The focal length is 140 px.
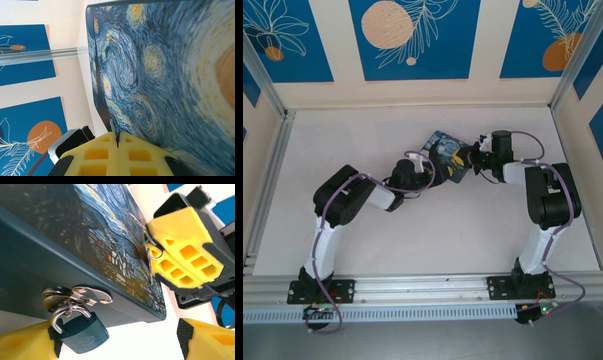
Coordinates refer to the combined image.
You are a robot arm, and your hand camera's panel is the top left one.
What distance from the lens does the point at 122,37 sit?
0.088m

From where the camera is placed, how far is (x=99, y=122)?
58.5cm

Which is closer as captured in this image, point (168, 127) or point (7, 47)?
point (168, 127)

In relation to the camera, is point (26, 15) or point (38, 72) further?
point (38, 72)

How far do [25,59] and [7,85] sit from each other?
0.505 feet

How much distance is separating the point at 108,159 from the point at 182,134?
33 millimetres

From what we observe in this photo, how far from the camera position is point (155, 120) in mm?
73

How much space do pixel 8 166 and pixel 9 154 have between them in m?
0.050

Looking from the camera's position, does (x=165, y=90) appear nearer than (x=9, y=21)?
Yes

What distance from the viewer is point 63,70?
796 mm

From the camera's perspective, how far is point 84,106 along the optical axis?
31.66 inches

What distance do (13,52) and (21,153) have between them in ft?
1.583

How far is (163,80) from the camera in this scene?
0.062 m

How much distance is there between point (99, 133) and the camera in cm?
62.9

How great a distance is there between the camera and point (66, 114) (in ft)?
2.520

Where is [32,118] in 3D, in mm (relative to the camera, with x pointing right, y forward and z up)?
(-419, 714, -151)

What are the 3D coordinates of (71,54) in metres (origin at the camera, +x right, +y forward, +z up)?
(-0.257, 0.809, 0.187)

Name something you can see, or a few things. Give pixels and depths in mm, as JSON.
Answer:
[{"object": "painted lid", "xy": [165, 73], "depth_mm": 60}]
